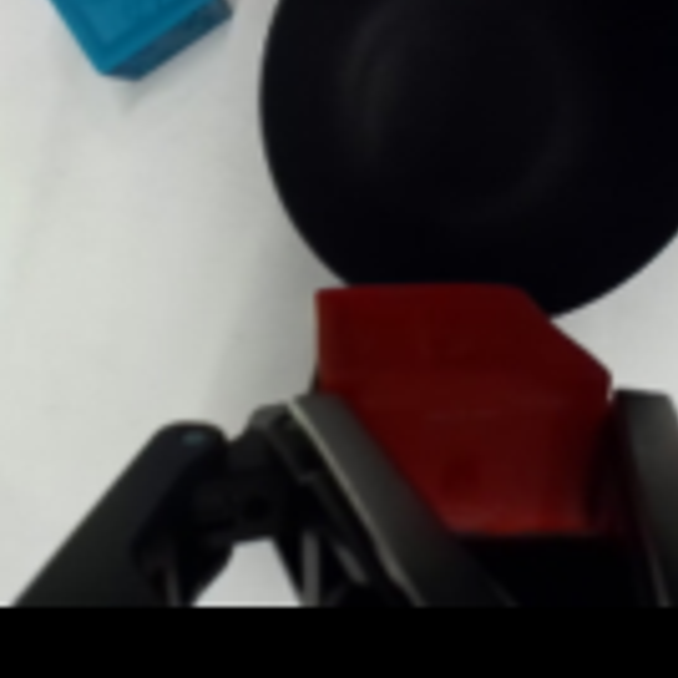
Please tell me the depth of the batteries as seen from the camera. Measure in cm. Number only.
can't see any batteries
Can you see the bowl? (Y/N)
Y
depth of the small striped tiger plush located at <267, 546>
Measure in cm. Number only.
small striped tiger plush not found
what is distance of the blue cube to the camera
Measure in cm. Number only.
22.2
